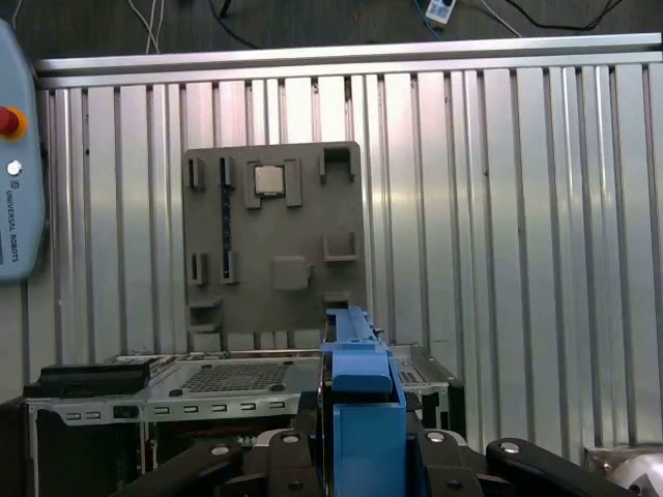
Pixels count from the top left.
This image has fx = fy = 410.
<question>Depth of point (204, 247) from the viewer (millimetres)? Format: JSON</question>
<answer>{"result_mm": 481}</answer>
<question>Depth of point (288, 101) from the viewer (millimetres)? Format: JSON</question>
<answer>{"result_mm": 494}</answer>
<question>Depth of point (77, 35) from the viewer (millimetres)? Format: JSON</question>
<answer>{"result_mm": 1356}</answer>
